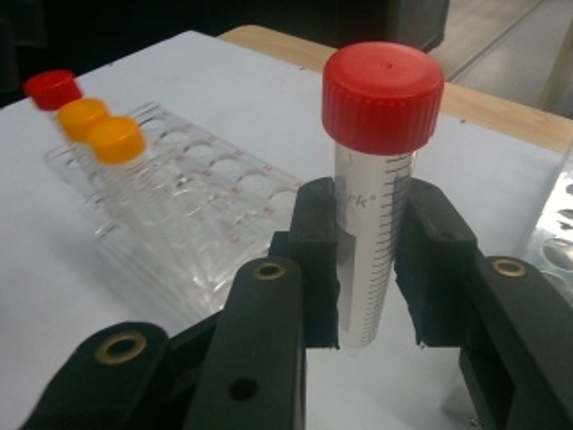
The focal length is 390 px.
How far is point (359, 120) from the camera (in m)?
0.063
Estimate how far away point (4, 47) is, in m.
0.135
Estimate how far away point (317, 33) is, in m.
1.364
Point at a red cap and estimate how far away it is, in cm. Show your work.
Location: (382, 77)
Edges: (323, 99), (439, 99)
Apparent size = 439 - 323 = 116 px
True size ≈ 2.0 cm
Distance = focal length · true size / apparent size = 390 · 2.0 / 116 = 6.7 cm
